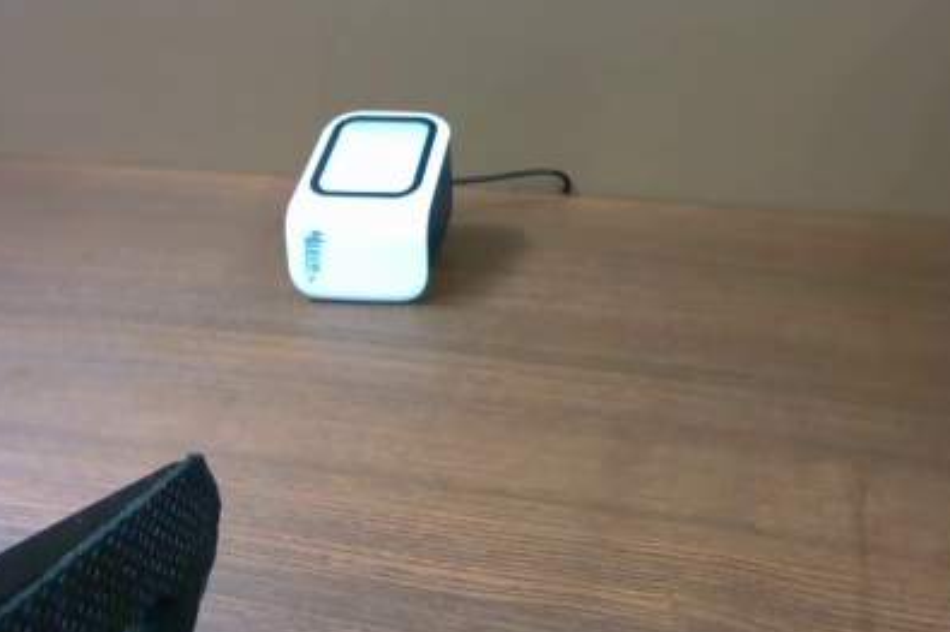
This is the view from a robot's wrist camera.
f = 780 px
Give the lateral move that would center the gripper on the boxy white scanner. Measure in m. A rough figure will do. Use a full sentence.
Answer:
The lateral move that lines the hand up with the boxy white scanner is 0.14 m left.
How much further along its pointing direction must the tool tip go to reach the level of the boxy white scanner? Measure in m. A rough figure will do. Use a full sentence.
Answer:
Along the tool axis, the boxy white scanner sits beyond the tool tip by 0.36 m.
